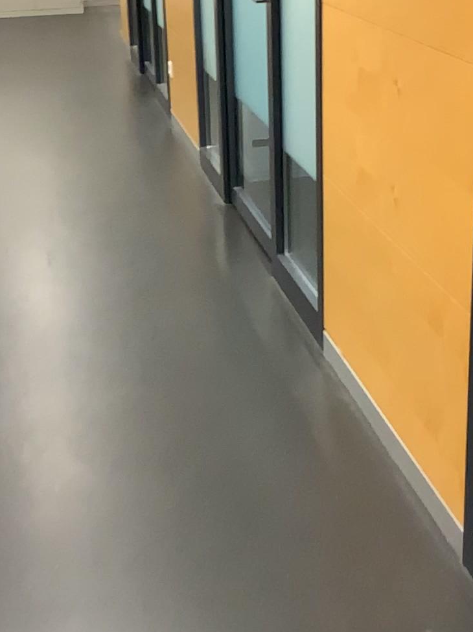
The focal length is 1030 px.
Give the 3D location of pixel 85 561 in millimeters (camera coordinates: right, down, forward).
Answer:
(-332, 538, 2340)

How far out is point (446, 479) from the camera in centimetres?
231

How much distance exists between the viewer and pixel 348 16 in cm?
245

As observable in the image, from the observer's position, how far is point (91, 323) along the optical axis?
350cm

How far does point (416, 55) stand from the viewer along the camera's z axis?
218cm

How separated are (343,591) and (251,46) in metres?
2.43

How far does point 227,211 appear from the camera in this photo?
4461 mm

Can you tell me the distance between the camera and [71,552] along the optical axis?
237 cm

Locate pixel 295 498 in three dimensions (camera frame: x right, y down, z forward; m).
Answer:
(0.14, 0.44, 2.55)

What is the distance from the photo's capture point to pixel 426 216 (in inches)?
87.1

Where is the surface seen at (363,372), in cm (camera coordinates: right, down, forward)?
(35, 15, 286)

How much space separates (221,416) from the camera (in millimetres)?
2916

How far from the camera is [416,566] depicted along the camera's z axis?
2.31m

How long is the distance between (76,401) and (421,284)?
1.17 m
